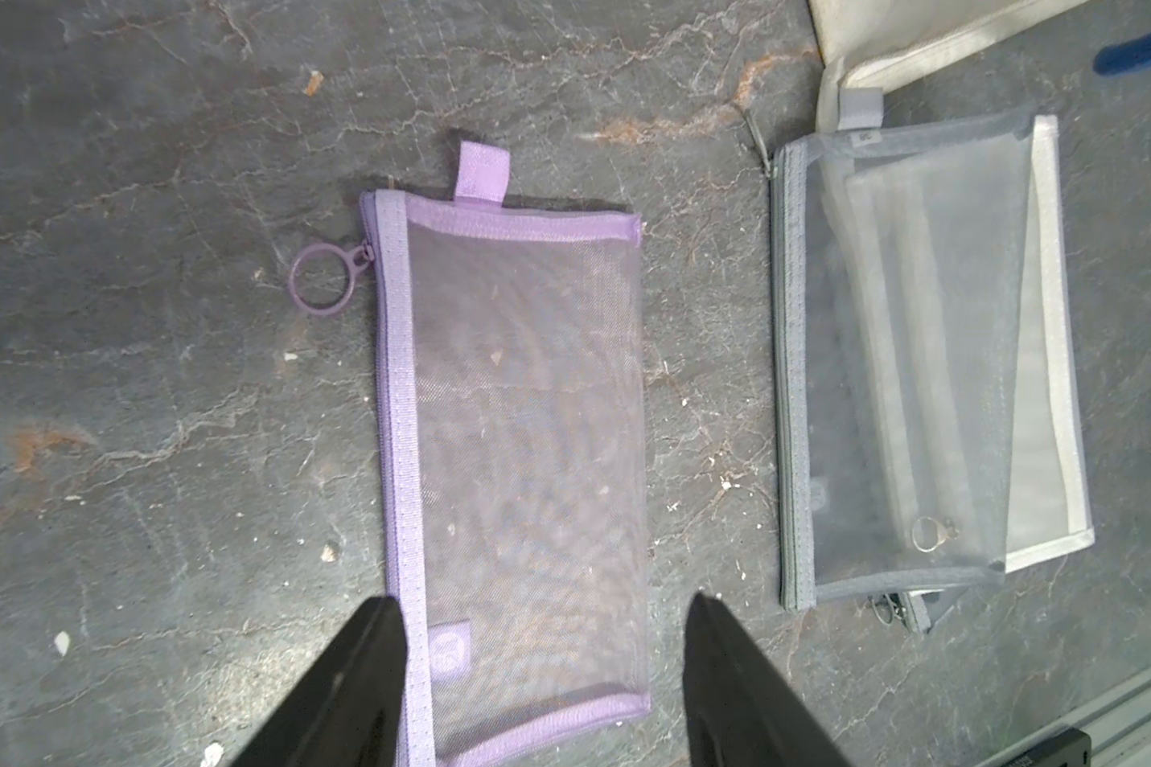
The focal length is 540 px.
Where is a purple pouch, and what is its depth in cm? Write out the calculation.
Pixel: (509, 437)
Edge pixels: (494, 147), (535, 749)
Apparent span = √((535 - 494)² + (749 - 147)²) = 603 px
True span ≈ 23.7 cm
Depth = focal length · true span / apparent span = 540 · 23.7 / 603 = 21.2 cm
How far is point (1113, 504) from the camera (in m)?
0.444
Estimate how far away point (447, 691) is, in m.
0.220
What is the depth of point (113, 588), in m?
0.174
